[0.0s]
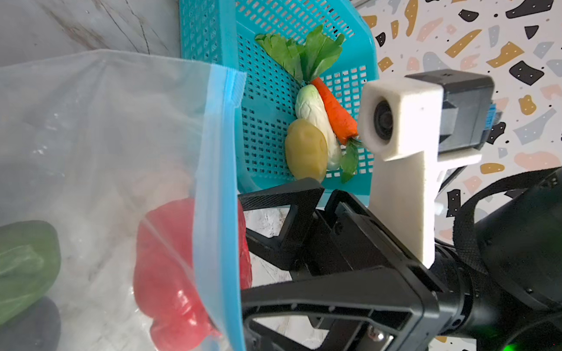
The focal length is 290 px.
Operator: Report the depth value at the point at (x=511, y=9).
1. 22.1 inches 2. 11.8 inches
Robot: 1
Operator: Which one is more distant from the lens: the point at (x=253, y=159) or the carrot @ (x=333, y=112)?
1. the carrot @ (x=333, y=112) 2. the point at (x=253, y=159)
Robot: 1
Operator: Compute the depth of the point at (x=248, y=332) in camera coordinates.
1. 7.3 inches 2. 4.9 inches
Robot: 2
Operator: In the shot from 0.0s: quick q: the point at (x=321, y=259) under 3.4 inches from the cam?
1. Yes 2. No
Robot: 2
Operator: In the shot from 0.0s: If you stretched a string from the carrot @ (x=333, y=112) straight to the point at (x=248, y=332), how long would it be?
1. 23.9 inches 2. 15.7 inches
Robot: 2
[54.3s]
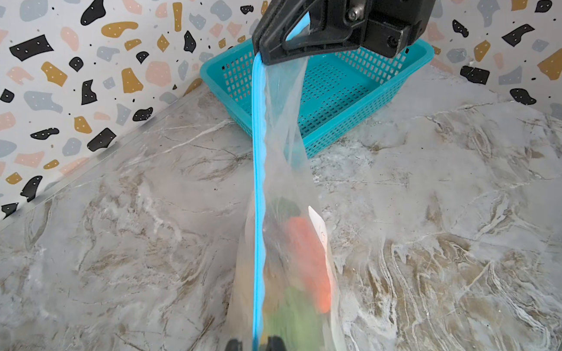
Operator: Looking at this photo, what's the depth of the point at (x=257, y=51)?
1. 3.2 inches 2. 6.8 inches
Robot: 2
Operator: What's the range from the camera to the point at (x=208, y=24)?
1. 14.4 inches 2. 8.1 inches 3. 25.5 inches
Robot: 3
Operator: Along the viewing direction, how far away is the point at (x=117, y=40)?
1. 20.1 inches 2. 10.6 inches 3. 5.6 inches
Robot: 1
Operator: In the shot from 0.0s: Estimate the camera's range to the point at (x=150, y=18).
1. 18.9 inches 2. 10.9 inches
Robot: 2
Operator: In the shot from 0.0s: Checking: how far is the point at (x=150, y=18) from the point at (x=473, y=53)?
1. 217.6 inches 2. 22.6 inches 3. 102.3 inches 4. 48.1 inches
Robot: 2
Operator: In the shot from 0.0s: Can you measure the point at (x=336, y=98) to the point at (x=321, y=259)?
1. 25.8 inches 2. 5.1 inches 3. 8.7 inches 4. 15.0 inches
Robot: 4
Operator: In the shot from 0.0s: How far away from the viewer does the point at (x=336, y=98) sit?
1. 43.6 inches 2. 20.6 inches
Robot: 2
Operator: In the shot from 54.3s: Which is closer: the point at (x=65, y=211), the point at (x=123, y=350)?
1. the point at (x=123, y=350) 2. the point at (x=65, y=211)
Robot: 1
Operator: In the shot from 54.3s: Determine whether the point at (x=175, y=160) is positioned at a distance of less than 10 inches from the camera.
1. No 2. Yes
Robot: 1
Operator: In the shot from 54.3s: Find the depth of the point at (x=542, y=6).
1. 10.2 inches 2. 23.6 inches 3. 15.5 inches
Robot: 2
